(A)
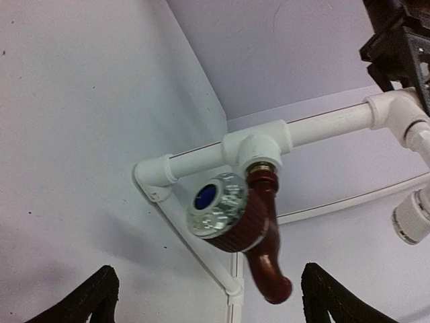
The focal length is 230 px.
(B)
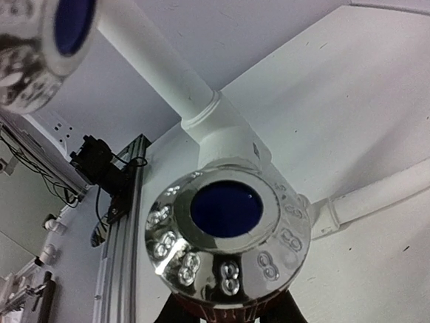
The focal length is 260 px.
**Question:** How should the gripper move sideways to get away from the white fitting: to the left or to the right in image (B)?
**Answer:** Right

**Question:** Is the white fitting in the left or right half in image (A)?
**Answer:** Right

